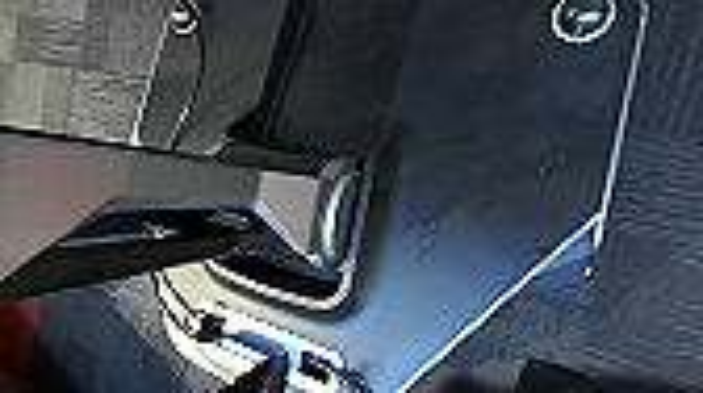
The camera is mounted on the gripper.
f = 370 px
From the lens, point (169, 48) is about 58.3 cm away.
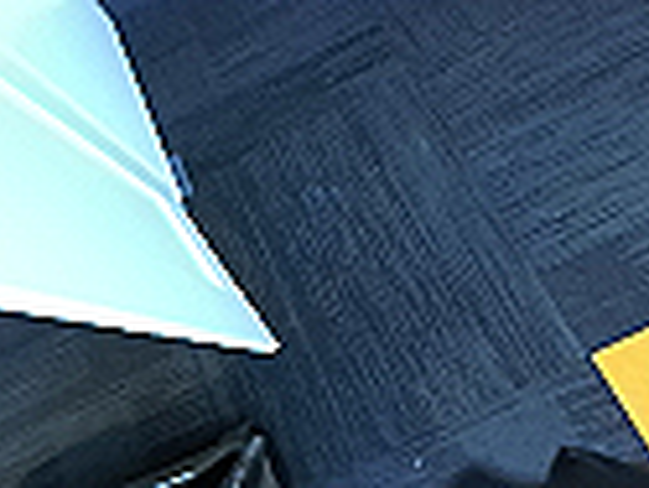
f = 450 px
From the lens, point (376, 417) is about 75.1 cm away.
